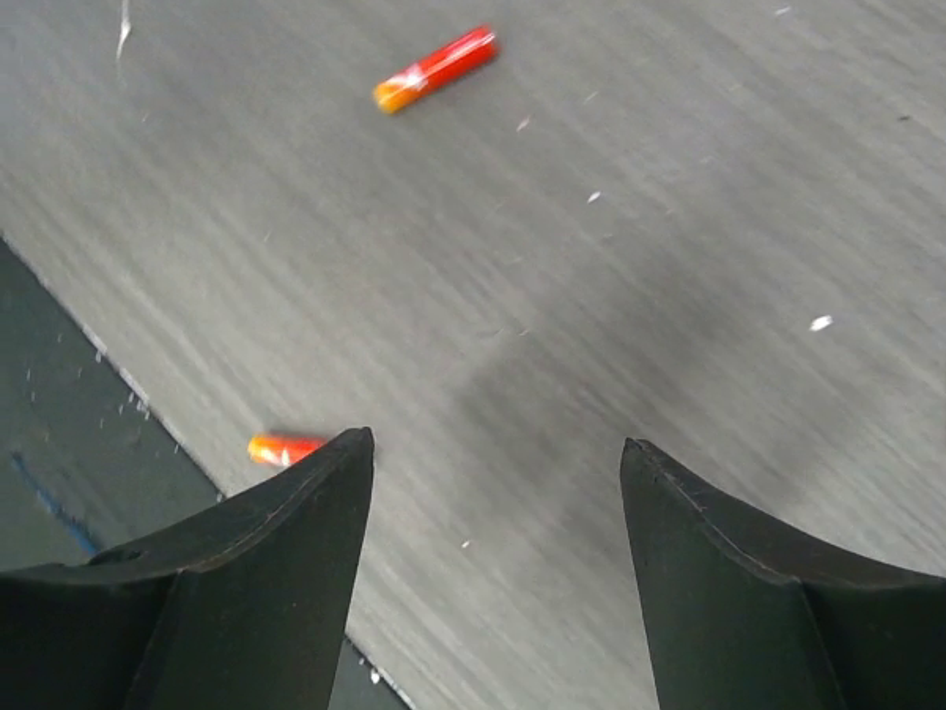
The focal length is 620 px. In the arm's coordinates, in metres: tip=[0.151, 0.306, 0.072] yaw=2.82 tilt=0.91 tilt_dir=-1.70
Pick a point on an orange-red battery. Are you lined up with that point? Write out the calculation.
Orange-red battery: pixel (469, 51)
Where the gripper would land if lowered straight down: (539, 430)
Error right in the image ≈ -0.021 m
Error up in the image ≈ 0.124 m
Image right, in the arm's axes = (cos(yaw), sin(yaw)) = (cos(2.82), sin(2.82)) = (-0.949, 0.316)
Image up, in the arm's axes = (-sin(yaw), cos(yaw)) = (-0.316, -0.949)
Move = error right × image right + error up × image up = -0.021 × (-0.949, 0.316) + 0.124 × (-0.316, -0.949) = (-0.019, -0.124) m
New position = tip + move = (0.151, 0.306) + (-0.019, -0.124) = (0.132, 0.182) m
Length of the move = √((-0.019)² + (-0.124)²) = 0.125 m
Lined up (within 0.02 m)? 0.125 ≥ 0.02, so no
